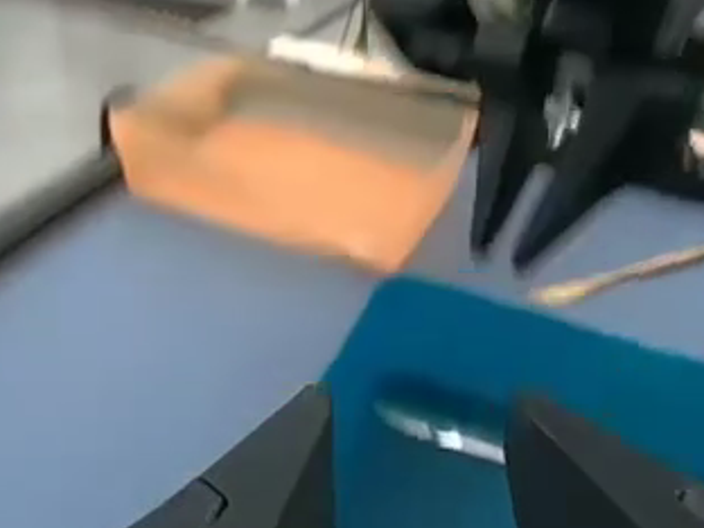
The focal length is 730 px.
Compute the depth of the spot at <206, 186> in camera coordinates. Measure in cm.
56.4 cm.
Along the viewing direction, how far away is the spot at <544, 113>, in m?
0.284 m.
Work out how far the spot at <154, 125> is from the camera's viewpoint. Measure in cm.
62.4 cm.
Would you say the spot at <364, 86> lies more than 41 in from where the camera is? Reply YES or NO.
NO.
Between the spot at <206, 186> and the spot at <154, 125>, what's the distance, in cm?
10.1 cm.
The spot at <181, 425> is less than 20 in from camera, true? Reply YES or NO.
YES.
